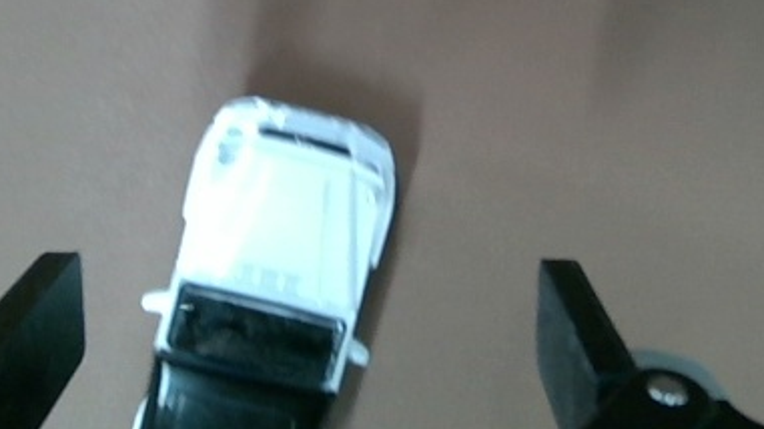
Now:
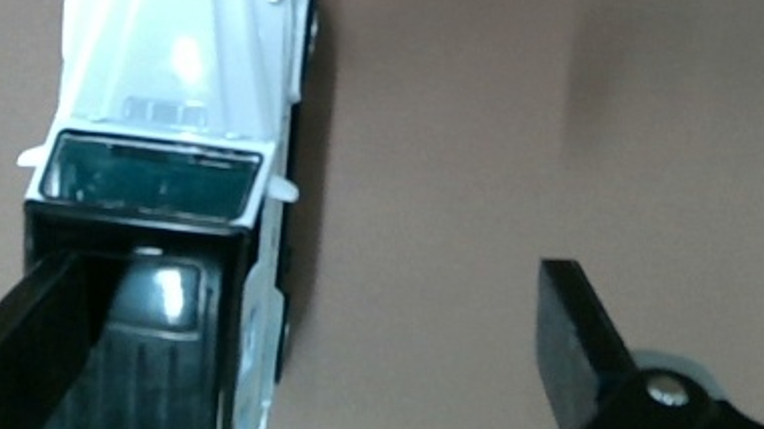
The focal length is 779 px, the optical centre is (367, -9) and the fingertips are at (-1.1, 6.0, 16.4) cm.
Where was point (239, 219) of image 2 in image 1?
[327, 382]
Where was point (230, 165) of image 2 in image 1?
[319, 330]
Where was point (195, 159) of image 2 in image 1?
[290, 321]
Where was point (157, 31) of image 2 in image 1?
[273, 213]
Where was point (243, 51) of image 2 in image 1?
[342, 238]
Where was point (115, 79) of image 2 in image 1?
[234, 249]
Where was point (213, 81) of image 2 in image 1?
[313, 259]
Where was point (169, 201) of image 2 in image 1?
[269, 357]
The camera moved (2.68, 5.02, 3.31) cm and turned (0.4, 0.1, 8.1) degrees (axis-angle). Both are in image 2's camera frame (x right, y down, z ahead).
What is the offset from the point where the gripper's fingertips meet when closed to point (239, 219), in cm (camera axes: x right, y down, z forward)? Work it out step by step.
Same point in image 1: (327, 382)
Lens distortion: small
Without the rotation = (327, 382) rotated by (-0.4, -0.1, -8.1) degrees = (382, 391)
Shift in y = 391 - 219 = 172 px
Pixels from centre = 391 - (-9) = 400 px
Depth = (focal length * move down - pixels from centre * move ahead) / shift = (779 * 5.02 - 400 * 3.31) / 172 = (3910.58 - 1324) / 172 = 2586.58 / 172 = 15.0 cm
Right of the camera = (x - centre x) * depth / focal length = (239 - 367) * 15.0 / 779 = -2.5 cm
Down from the camera = (y - centre y) * depth / focal length = (219 - (-9)) * 15.0 / 779 = 4.4 cm
Offset = (right, down, depth) - fingertips = (-2.5, 4.4, 15.0) - (-1.1, 6.0, 16.4) = (-1.4, -1.6, -1.4) cm
Would the fingertips close on that exact spot? maybe
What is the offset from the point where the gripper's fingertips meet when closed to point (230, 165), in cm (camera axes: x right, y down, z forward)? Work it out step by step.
Same point in image 1: (319, 330)
Lens distortion: small
Without the rotation = (319, 330) rotated by (-0.4, -0.1, -8.1) degrees = (366, 340)
Shift in y = 340 - 165 = 175 px
Pixels from centre = 340 - (-9) = 349 px
Depth = (focal length * move down - pixels from centre * move ahead) / shift = (779 * 5.02 - 349 * 3.31) / 175 = (3910.58 - 1155.19) / 175 = 2755.39 / 175 = 15.7 cm
Right of the camera = (x - centre x) * depth / focal length = (230 - 367) * 15.7 / 779 = -2.8 cm
Down from the camera = (y - centre y) * depth / focal length = (165 - (-9)) * 15.7 / 779 = 3.5 cm
Offset = (right, down, depth) - fingertips = (-2.8, 3.5, 15.7) - (-1.1, 6.0, 16.4) = (-1.7, -2.5, -0.7) cm
Would the fingertips close on that exact spot? no
